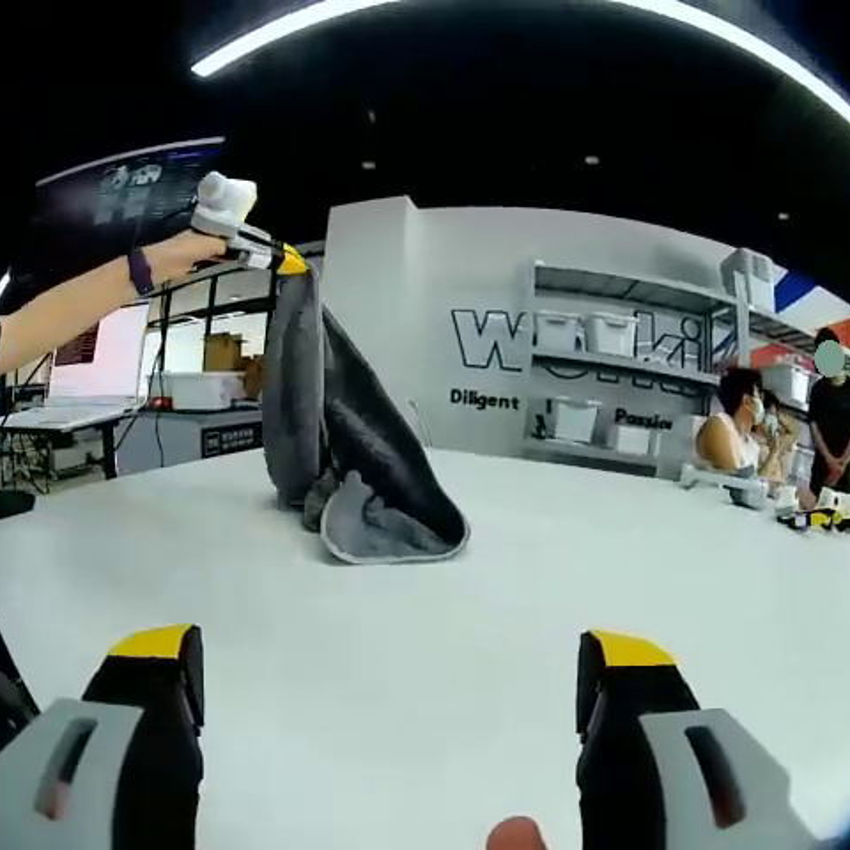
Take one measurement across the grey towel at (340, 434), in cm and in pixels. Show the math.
Physical size ~ 20.0 cm
Edges: (272, 476), (393, 402)
Apparent size = sqrt((393 - 272)**2 + (476 - 402)**2) = 142 px
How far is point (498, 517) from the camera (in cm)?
56.2
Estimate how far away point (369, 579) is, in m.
0.354
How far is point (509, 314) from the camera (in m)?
2.593
